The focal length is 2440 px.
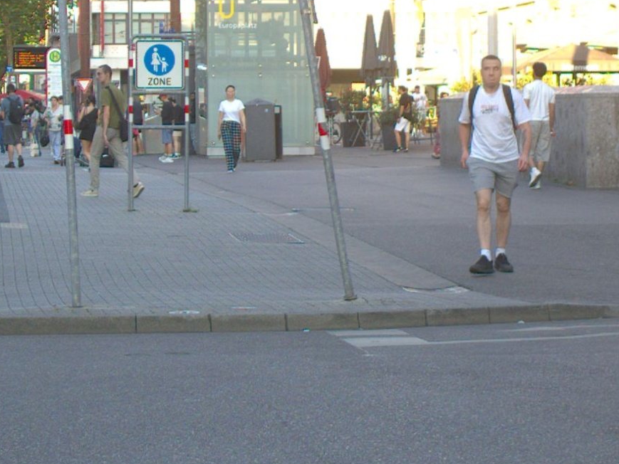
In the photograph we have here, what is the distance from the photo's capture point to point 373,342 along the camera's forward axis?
1563 centimetres

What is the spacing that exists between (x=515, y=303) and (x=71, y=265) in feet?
16.7

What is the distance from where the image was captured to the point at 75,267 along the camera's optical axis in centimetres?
2110

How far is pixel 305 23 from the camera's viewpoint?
63.3 meters

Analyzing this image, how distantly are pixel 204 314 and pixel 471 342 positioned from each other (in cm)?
203

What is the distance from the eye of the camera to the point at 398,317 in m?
16.6

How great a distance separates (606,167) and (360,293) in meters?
17.2

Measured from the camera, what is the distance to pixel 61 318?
1618cm

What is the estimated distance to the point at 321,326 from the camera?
16413 mm

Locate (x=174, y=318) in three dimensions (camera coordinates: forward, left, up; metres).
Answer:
(16.30, 0.90, -0.57)

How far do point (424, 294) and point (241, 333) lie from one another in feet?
10.8

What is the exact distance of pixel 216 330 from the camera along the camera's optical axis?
16301 mm

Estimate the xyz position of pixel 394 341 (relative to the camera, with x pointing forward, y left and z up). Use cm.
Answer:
(1570, -54, -69)

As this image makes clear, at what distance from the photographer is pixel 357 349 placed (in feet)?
49.6

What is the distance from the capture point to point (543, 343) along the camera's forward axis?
51.5ft

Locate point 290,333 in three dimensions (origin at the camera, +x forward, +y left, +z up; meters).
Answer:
(16.30, 0.13, -0.67)
